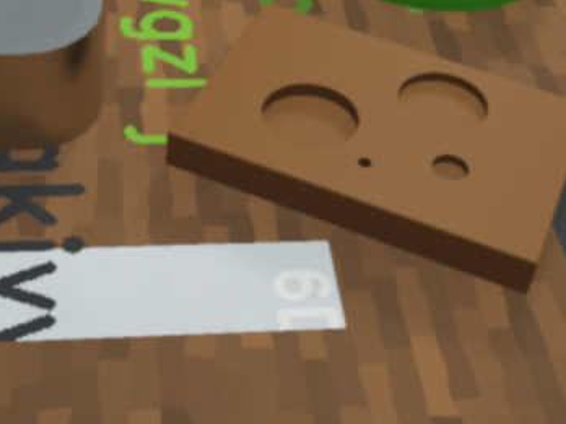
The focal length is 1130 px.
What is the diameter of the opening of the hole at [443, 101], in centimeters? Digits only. 3.1
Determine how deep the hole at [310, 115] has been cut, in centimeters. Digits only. 0.5
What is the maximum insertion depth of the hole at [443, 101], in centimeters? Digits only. 0.4
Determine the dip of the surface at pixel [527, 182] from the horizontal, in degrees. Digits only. 0
